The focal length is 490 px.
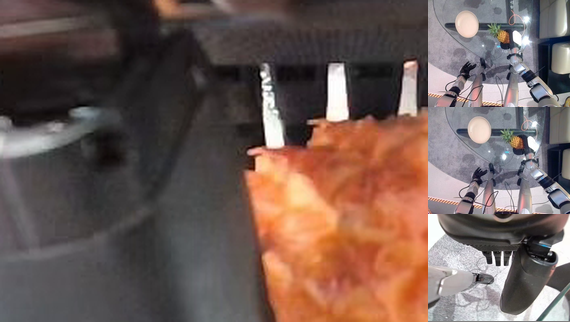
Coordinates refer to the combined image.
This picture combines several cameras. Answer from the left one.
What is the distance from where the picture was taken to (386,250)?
3.20 inches

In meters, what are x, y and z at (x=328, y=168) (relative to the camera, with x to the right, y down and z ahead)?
(0.022, 0.001, 0.093)

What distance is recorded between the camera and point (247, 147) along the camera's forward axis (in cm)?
10.8

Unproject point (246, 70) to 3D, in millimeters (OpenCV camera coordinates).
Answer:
(6, -17, 96)

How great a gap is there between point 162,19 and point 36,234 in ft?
0.086

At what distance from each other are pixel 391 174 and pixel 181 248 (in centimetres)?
4.8

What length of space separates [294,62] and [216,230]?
3.4cm

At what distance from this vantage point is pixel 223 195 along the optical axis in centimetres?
6.3

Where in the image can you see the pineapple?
(390, 297)

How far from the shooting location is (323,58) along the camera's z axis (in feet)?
0.260

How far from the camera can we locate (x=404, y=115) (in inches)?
3.78

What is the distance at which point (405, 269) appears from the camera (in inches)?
3.13

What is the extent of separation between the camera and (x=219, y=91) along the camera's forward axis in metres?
0.065

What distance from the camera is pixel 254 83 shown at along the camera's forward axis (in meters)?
0.100
